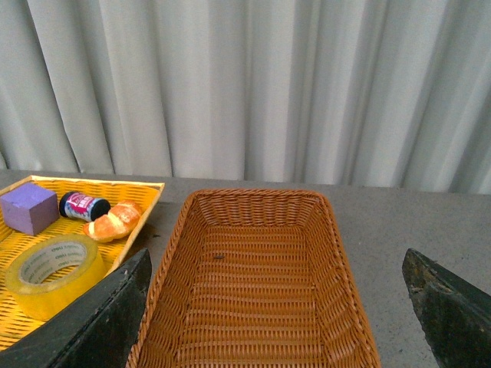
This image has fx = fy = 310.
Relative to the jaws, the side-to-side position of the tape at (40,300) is 25.5 centimetres to the left.
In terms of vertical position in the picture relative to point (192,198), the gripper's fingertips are further down.
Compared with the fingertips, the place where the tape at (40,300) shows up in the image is lower.
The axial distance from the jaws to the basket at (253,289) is 22.2 centimetres.
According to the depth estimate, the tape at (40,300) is 36.3 centimetres from the camera.
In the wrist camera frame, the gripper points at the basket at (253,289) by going down.
